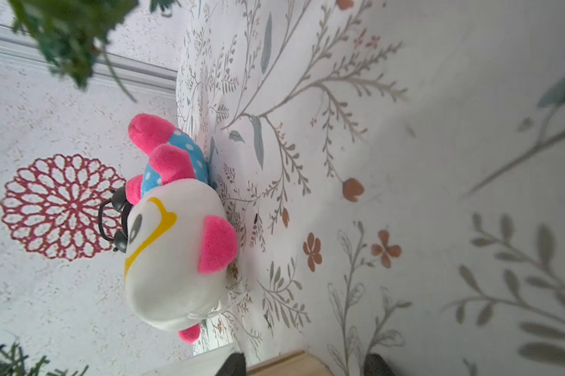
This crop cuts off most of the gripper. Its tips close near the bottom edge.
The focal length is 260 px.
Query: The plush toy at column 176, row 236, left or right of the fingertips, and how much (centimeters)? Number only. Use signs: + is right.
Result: -9.4
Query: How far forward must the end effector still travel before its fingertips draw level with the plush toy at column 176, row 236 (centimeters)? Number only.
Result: 9.8
